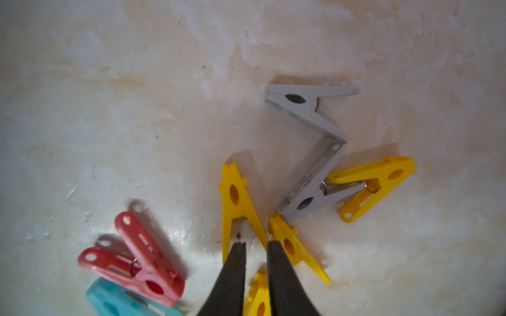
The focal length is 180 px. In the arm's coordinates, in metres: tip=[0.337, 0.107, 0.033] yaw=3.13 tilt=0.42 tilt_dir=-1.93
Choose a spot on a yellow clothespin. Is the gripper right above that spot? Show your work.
Yellow clothespin: pixel (257, 292)
Going straight down, the gripper lands at: (257, 243)
Offset right in the picture ≈ -0.001 m
Offset up in the picture ≈ -0.029 m
Picture right, in the arm's axes = (cos(yaw), sin(yaw)) = (cos(3.13), sin(3.13)) = (-1.000, 0.012)
Picture up, in the arm's axes = (-sin(yaw), cos(yaw)) = (-0.012, -1.000)
Move = offset right · picture right + offset up · picture up = -0.001 · (-1.000, 0.012) + (-0.029) · (-0.012, -1.000) = (0.001, 0.029) m
Goal = tip + move = (0.337, 0.107) + (0.001, 0.029) = (0.338, 0.136) m
Length of the move = √(0.001² + 0.029²) = 0.029 m
Lined up (within 0.02 m)? 0.029 ≥ 0.02, so no
